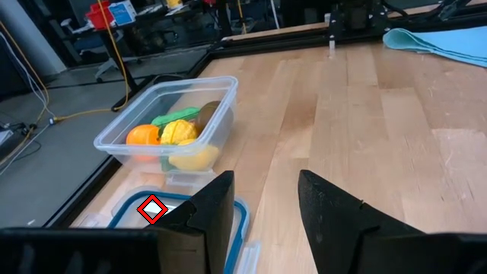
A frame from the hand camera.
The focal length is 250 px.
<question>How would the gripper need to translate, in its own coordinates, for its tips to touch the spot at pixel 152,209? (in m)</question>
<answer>0.120 m left / 0.121 m down / 0.146 m forward</answer>
